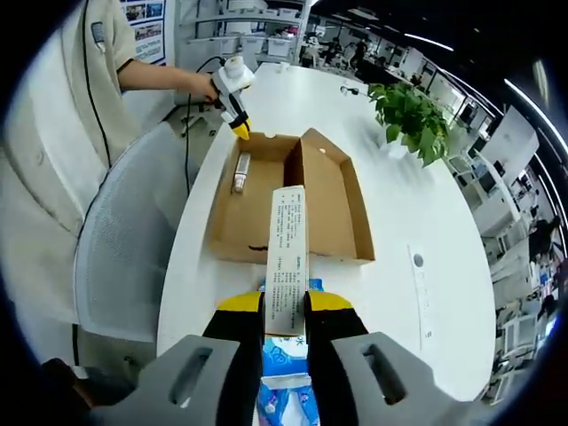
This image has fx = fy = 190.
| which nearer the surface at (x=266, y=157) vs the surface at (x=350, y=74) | The surface at (x=266, y=157) |
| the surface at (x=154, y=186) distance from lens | 332 millimetres |
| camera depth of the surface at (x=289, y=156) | 483 millimetres |
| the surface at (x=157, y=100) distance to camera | 1463 millimetres |
